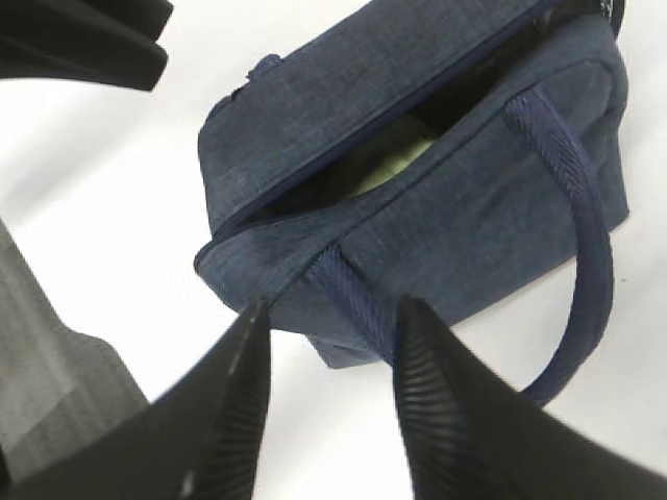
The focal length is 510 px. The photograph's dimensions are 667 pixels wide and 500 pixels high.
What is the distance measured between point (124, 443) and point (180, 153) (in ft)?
1.476

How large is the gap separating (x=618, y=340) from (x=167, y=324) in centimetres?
33.2

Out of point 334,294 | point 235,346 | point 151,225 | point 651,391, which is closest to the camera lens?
point 235,346

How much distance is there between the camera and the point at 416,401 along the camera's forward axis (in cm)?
9.9

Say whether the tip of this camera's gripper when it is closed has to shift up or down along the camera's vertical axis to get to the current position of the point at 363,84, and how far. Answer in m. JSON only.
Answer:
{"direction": "up", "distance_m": 0.091}

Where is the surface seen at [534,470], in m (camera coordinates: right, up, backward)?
(0.023, -0.028, -0.060)

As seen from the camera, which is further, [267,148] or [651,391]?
[651,391]

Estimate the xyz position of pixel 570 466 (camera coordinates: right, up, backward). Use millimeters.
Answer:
(28, -28, -61)

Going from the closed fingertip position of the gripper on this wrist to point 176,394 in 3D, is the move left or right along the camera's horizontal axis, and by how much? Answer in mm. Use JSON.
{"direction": "left", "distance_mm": 24}

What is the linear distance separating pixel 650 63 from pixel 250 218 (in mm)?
368

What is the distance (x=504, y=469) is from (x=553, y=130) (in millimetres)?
179

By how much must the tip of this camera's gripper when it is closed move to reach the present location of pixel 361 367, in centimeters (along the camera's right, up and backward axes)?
(2.0, -7.4, -25.3)

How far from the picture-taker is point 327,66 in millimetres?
233

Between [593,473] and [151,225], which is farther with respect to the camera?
[151,225]

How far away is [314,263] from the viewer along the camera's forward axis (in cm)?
21.4

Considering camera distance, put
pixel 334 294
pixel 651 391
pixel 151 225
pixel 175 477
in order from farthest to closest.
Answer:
pixel 151 225 → pixel 651 391 → pixel 334 294 → pixel 175 477

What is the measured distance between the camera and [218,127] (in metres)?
0.255

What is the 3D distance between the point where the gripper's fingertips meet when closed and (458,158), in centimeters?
12.8

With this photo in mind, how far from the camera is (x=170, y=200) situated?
18.41 inches

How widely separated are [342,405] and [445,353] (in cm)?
29.5

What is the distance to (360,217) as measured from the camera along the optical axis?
22.1 centimetres

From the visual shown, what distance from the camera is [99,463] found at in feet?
0.206

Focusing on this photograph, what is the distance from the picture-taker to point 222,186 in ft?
0.823

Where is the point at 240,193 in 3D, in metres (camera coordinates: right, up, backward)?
(-0.046, 0.018, -0.245)

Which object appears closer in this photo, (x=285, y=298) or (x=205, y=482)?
(x=205, y=482)

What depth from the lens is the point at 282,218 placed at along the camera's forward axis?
247 millimetres

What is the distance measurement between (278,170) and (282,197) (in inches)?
0.92
